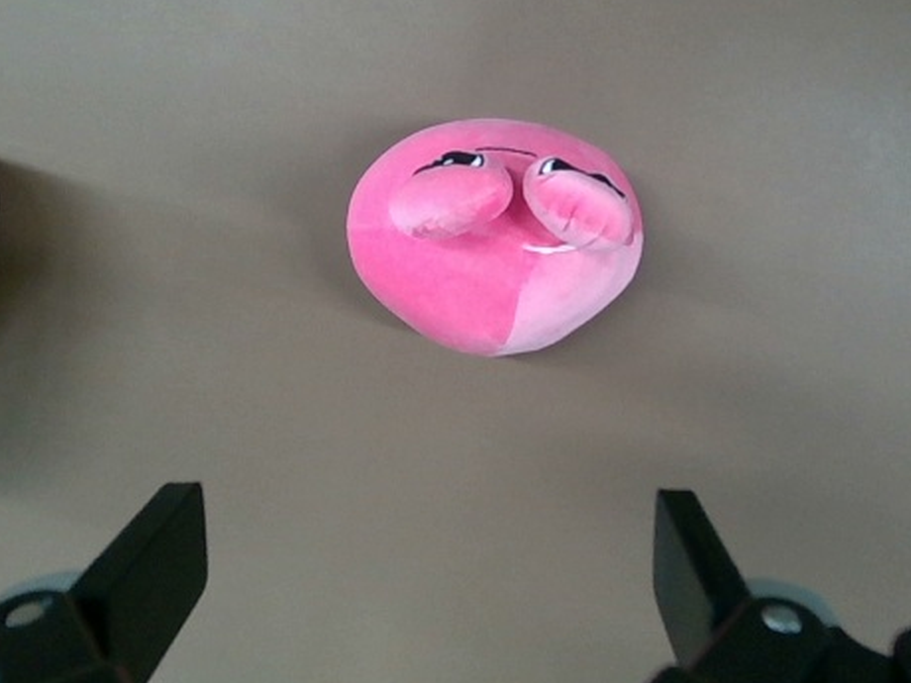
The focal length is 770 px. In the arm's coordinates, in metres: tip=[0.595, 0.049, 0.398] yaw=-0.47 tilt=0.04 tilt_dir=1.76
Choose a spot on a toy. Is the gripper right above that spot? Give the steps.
Toy: pixel (494, 230)
Going straight down, the gripper lands at: (476, 295)
Gap right in the image: about 0.010 m
Gap up in the image: about 0.038 m
Image right, in the arm's axes = (cos(yaw), sin(yaw)) = (cos(-0.47), sin(-0.47)) = (0.892, -0.453)
Image up, in the arm's axes = (-sin(yaw), cos(yaw)) = (0.453, 0.892)
Move = gap right * image right + gap up * image up = 0.010 * (0.892, -0.453) + 0.038 * (0.453, 0.892) = (0.026, 0.029) m
New position = tip + move = (0.595, 0.049) + (0.026, 0.029) = (0.621, 0.078) m
Length of the move = sqrt(0.026^2 + 0.029^2) = 0.039 m
Lined up (within 0.02 m)? 0.039 >= 0.02, so no
